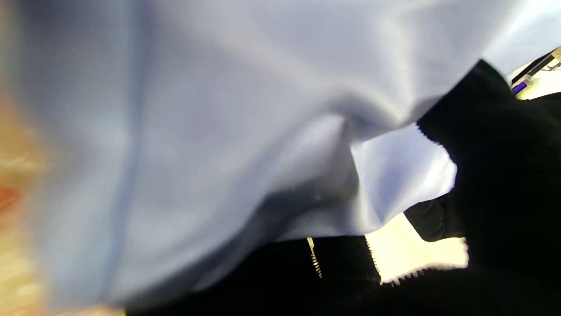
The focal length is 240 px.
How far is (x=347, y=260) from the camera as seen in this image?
3.39 inches

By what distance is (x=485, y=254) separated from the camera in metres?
0.050

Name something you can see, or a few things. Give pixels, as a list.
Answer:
- glove [504,176]
